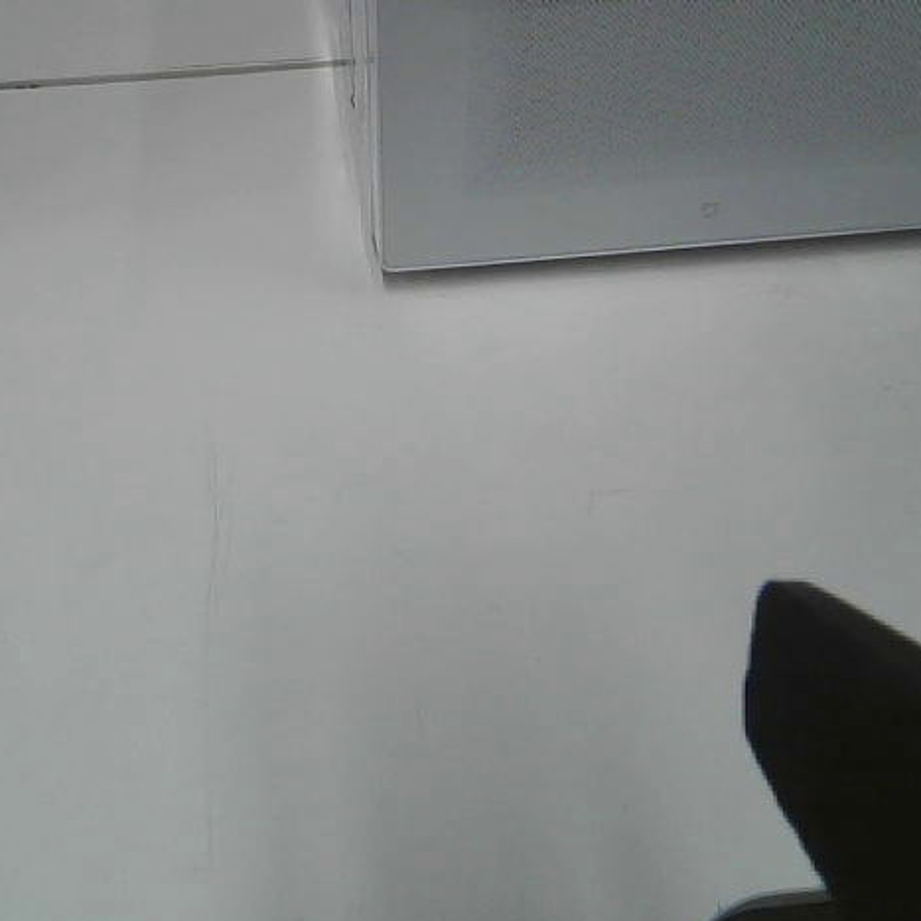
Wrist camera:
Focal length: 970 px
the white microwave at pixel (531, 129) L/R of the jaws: Right.
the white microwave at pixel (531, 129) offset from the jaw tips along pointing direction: 0.403 m.
